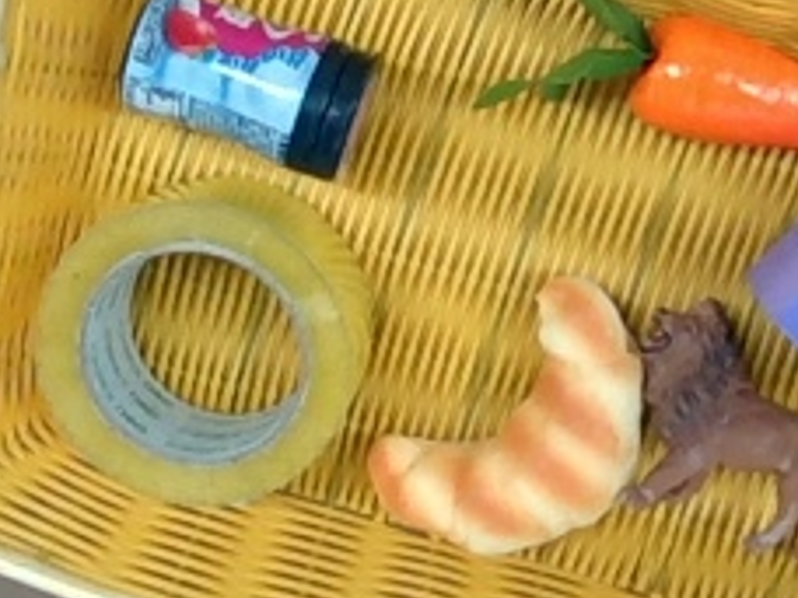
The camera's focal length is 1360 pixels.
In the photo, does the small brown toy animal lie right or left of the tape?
Right.
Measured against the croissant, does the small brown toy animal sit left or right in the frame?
Right.
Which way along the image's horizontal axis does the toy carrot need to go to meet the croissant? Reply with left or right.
Left.
